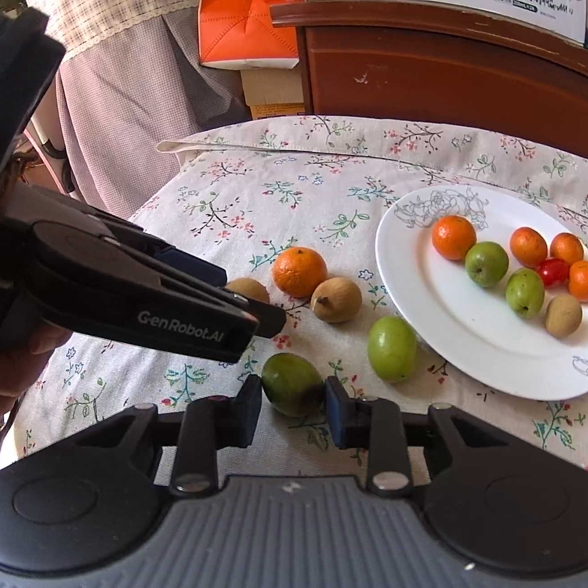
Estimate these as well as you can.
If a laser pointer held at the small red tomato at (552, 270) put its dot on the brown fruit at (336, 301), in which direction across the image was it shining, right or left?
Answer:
left
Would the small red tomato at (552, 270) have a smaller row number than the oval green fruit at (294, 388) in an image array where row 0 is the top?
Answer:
yes
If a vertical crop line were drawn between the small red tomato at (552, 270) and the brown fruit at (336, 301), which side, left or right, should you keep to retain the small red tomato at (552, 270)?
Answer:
right
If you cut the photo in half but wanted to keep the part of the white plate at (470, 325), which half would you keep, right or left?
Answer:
right
